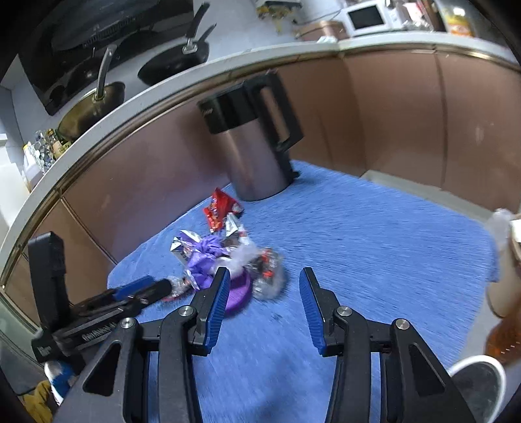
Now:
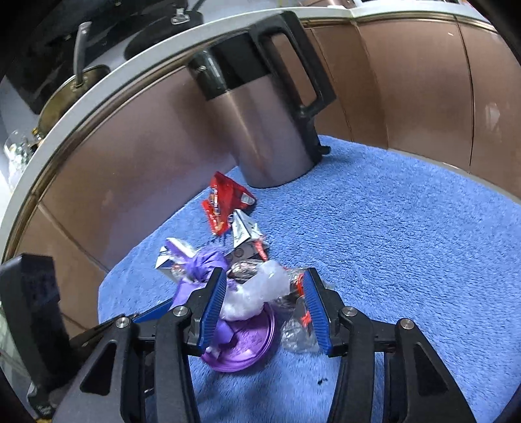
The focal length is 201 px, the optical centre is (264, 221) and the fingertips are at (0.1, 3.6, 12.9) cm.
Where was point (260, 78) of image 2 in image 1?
[250, 121]
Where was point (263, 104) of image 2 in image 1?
[251, 140]
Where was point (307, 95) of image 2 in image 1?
[283, 134]
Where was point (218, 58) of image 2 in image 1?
[221, 106]
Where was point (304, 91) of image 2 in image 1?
[281, 131]
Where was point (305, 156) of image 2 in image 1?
[281, 178]
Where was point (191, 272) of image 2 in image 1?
[198, 250]
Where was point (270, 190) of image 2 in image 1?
[254, 203]
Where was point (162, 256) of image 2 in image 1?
[175, 243]
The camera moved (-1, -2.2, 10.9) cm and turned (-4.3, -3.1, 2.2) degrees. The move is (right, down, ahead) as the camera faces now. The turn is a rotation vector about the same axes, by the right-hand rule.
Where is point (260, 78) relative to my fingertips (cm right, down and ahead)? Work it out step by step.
Match in image 1: (250, 121)
Lens distortion: too large to triangulate
Depth ≈ 21.0 cm
Right of the camera ≈ -0.6 cm
Down from the camera ≈ -18.3 cm
Offset = (right, down, depth) − fingertips = (-0.6, -18.3, 21.0) − (0.1, 3.6, 12.9) = (-0.7, -21.9, 8.1) cm
Is that point where the fingertips would close? no
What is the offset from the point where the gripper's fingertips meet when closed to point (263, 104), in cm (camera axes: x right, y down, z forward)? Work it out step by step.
Match in image 1: (251, 140)
Lens distortion: too large to triangulate
Depth ≈ 23.2 cm
Right of the camera ≈ -0.2 cm
Down from the camera ≈ -15.3 cm
Offset = (right, down, depth) − fingertips = (-0.2, -15.3, 23.2) − (0.1, 3.6, 12.9) = (-0.3, -18.9, 10.3) cm
Is that point where the fingertips would close? no
